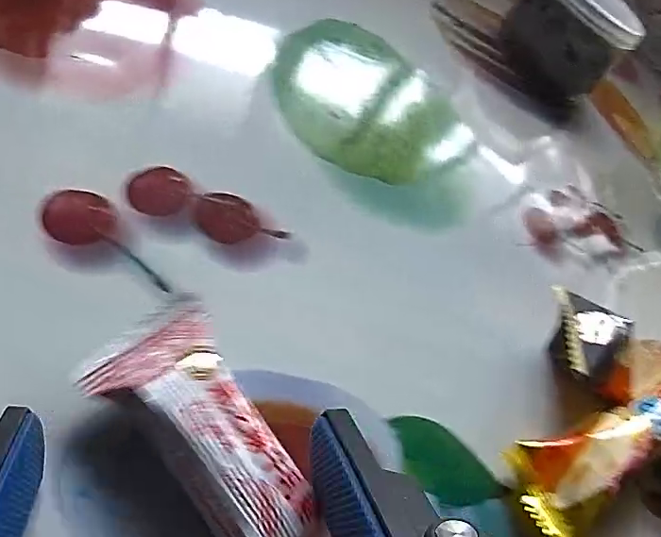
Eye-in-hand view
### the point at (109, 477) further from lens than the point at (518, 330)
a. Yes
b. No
b

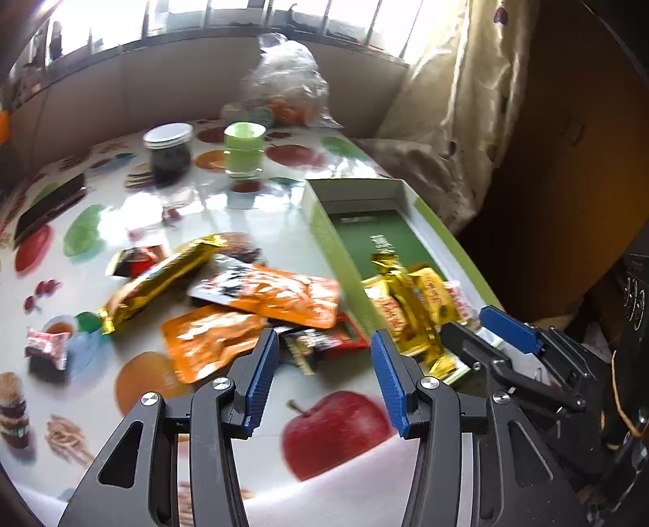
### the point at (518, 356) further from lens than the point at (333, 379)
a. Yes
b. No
a

